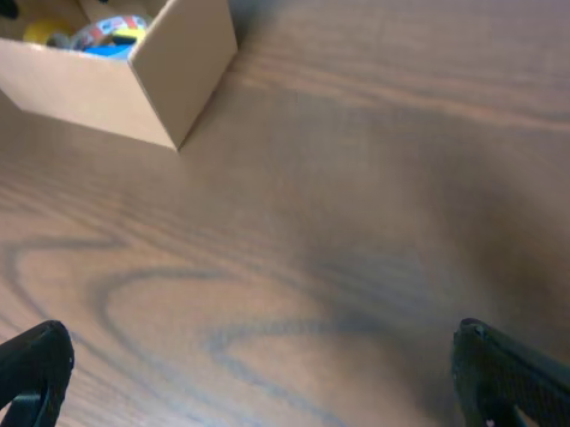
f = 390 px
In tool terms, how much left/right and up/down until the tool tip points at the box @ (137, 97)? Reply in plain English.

It needs 9.1 centimeters to the left and 2.7 centimeters up.

